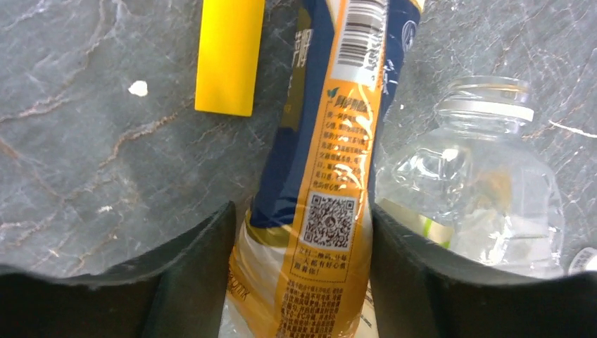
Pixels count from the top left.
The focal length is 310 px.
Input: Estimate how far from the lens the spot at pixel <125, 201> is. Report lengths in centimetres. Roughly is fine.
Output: 13
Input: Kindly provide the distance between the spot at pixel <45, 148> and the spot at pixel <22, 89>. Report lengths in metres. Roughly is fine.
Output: 0.02
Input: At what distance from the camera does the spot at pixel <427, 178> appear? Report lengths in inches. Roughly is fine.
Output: 7
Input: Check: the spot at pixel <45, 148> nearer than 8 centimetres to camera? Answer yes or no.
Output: no
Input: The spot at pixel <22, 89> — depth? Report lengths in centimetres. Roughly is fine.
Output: 11
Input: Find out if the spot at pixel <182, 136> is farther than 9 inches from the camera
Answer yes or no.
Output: no
